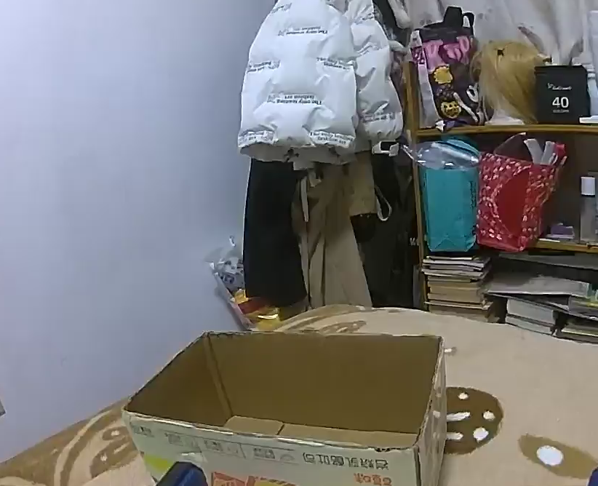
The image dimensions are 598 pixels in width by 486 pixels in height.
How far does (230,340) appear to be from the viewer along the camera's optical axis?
44.4 centimetres

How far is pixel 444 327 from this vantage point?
2.151ft

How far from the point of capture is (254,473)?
0.289 meters

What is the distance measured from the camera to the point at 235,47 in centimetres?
152.8

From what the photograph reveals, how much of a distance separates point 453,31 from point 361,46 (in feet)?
0.877

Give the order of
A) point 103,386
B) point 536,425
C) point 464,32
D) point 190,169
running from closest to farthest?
1. point 536,425
2. point 464,32
3. point 103,386
4. point 190,169

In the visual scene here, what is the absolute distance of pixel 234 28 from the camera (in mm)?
1519

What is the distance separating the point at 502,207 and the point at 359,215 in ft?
1.516

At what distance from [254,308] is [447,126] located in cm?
81.2

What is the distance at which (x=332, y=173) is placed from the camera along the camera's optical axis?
4.467 feet

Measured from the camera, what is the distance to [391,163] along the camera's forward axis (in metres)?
1.480

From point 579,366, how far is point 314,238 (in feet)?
3.241

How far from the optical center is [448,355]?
0.555 m

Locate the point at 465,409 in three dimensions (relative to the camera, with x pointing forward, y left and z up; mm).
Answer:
(426, -174, -174)

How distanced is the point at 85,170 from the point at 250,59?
0.559 meters

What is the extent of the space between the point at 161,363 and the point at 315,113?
2.984 feet

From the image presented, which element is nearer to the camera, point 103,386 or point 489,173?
point 489,173

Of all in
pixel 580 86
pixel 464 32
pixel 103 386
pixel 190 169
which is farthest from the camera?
pixel 190 169

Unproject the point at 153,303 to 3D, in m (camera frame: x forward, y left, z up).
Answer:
(1.383, 0.470, -0.172)

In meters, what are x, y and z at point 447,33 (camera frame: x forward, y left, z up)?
(1.141, -0.379, 0.617)

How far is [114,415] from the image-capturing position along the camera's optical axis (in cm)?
55.9

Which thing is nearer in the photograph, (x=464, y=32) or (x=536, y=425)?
(x=536, y=425)

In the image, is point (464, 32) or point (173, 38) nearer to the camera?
point (464, 32)
